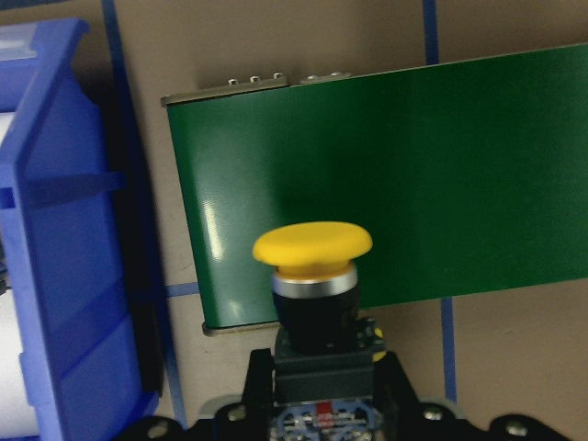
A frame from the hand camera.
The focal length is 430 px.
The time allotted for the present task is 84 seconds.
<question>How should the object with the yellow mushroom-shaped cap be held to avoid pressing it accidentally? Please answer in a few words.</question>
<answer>By its dark lower body.</answer>
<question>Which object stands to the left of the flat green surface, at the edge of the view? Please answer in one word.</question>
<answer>Bin</answer>
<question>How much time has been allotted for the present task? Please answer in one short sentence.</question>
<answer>The time allotted is 84 seconds.</answer>
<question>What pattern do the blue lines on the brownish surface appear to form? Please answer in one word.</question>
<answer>Grid</answer>
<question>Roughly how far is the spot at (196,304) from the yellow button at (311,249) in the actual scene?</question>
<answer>0.242 m.</answer>
